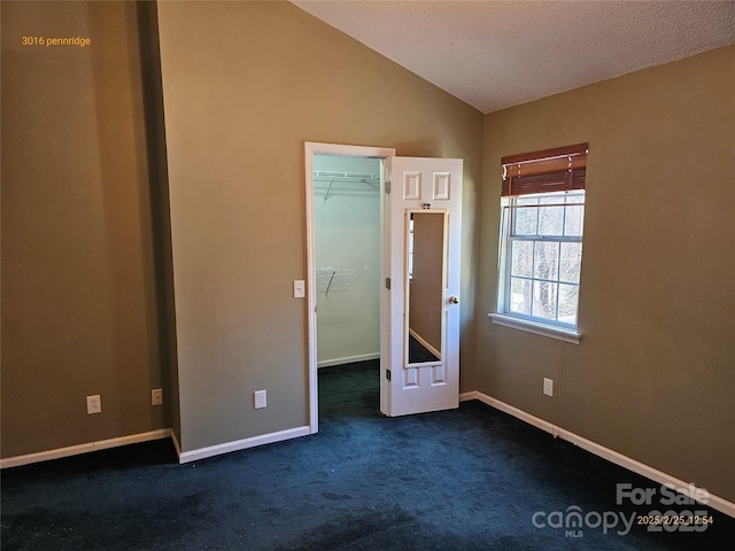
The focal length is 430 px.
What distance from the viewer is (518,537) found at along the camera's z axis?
2080 mm

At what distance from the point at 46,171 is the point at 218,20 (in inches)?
55.0

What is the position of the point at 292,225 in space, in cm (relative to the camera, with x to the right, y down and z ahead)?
(-52, -34, 294)

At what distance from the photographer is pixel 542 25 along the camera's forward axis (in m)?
2.35

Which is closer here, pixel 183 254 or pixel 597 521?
pixel 597 521

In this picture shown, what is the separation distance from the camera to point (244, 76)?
2695mm

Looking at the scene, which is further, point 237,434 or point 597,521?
point 237,434

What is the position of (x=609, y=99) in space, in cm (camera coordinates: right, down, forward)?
(151, -110, 267)

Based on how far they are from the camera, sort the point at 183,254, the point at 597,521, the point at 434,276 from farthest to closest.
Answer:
1. the point at 434,276
2. the point at 183,254
3. the point at 597,521

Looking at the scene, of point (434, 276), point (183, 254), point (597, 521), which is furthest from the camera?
point (434, 276)

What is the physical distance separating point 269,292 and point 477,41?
6.81 ft

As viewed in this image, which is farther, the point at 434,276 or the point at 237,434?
the point at 434,276

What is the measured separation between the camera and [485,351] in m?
3.68

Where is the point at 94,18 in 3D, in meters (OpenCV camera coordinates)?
(-1.68, -1.58, 2.64)

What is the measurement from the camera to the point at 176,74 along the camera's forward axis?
8.24ft

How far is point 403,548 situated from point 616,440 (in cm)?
160

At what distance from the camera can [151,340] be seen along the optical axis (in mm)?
2986

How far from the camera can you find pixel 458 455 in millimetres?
2852

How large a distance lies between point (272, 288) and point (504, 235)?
1891 mm

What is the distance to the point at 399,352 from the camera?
3359 millimetres

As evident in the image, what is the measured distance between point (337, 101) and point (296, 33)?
485 millimetres

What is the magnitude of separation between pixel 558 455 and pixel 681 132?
2079mm

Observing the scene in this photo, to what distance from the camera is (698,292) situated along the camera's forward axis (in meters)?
2.31
